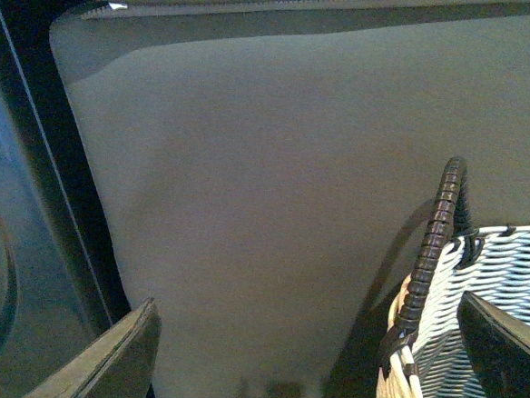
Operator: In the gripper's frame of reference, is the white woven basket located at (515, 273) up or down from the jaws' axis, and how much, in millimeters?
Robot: 133 millimeters down
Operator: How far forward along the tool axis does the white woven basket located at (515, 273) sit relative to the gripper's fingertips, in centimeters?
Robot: 18.4 centimeters
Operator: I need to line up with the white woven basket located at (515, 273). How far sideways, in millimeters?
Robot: 214 millimeters to the right
